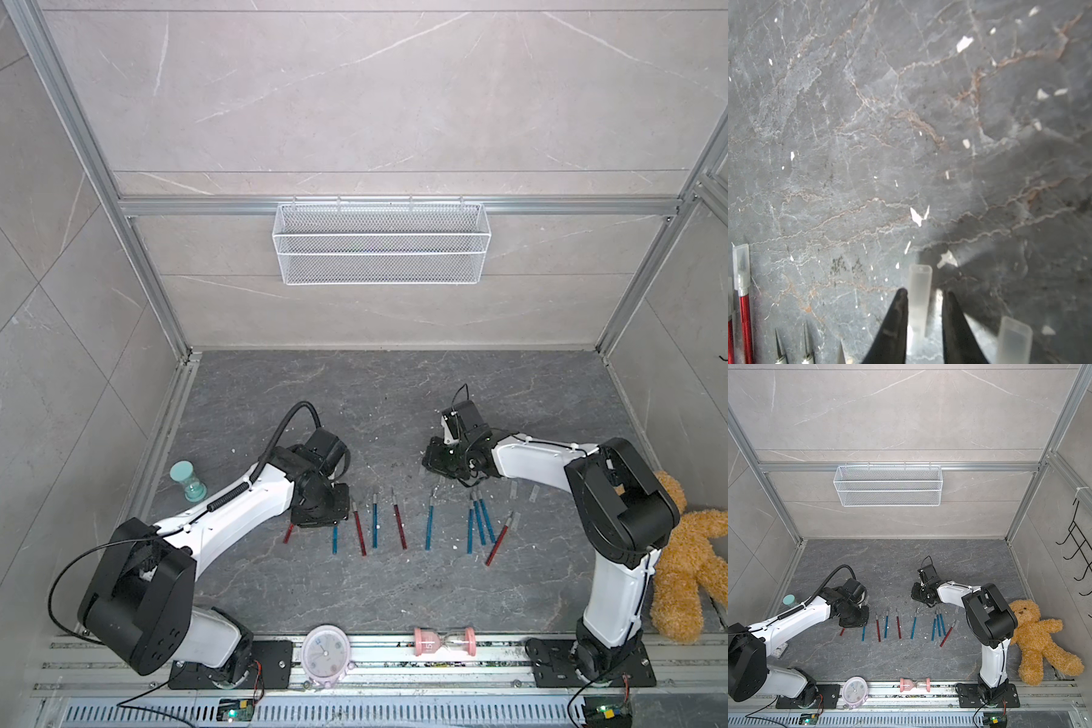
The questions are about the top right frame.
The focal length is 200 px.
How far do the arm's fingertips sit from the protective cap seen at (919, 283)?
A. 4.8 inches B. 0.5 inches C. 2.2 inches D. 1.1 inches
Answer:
B
